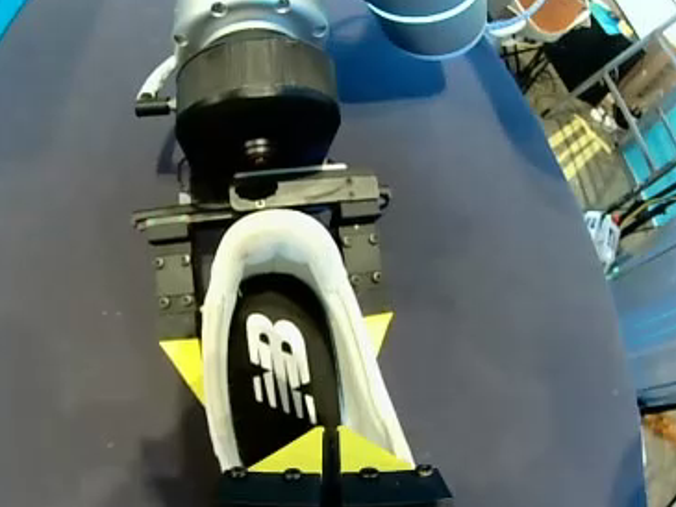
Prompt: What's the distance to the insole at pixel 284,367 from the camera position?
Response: Estimated at 19.3 centimeters.

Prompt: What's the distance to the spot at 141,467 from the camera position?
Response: Estimated at 18.4 centimeters.

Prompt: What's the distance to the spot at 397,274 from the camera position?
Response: Estimated at 27.4 centimeters.

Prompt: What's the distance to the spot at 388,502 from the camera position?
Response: Estimated at 7.3 centimeters.

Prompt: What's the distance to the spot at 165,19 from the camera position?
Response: Estimated at 34.1 centimeters.

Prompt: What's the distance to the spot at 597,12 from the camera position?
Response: Estimated at 152.4 centimeters.

